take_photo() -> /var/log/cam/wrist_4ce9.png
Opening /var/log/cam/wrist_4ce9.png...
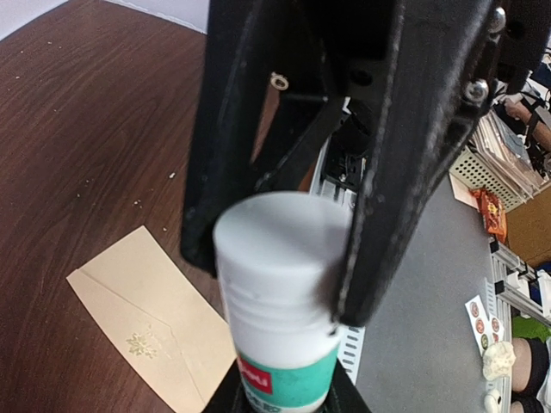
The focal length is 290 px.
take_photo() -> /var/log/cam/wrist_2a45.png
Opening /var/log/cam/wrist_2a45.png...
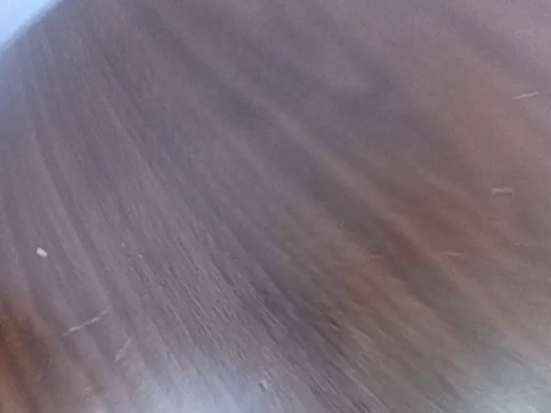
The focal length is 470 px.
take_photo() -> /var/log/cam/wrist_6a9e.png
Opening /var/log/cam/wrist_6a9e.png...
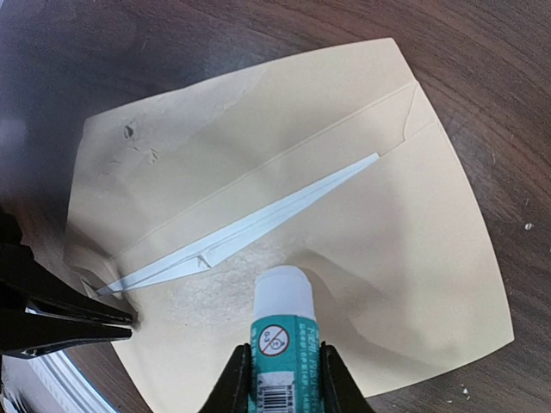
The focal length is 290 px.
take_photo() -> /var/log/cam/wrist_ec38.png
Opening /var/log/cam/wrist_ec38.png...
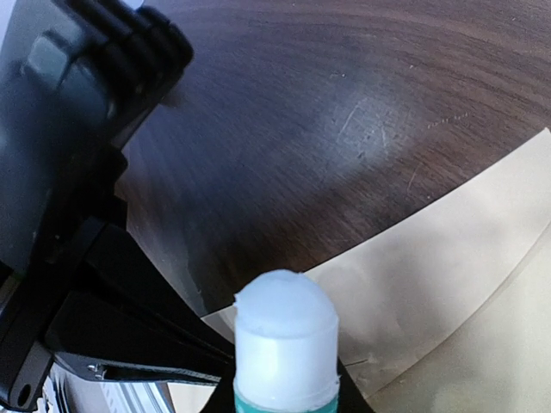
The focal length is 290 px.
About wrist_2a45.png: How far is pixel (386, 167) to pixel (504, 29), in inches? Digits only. 3.9
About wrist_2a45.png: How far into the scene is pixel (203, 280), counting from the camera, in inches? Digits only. 7.6
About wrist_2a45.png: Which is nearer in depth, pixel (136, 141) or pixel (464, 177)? pixel (464, 177)
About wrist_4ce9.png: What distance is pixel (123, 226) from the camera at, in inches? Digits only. 11.8
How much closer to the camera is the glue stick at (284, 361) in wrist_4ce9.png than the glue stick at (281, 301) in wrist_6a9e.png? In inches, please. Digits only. 1.6
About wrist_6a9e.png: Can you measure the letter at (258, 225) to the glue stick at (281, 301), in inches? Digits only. 1.4
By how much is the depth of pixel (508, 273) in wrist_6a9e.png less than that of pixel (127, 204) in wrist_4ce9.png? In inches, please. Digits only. 8.9
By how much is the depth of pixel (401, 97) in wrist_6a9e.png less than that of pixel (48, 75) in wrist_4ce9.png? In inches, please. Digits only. 9.5
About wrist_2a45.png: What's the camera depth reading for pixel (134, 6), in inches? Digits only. 11.4
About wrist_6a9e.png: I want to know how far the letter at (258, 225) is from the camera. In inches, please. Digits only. 4.6
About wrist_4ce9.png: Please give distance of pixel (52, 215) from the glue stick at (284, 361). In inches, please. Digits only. 13.6
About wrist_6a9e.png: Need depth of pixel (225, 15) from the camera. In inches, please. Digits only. 4.5
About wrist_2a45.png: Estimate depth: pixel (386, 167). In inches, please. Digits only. 7.5
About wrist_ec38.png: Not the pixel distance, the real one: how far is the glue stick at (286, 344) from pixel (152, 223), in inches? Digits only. 6.6
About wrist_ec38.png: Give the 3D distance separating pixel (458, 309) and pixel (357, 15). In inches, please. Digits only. 4.9
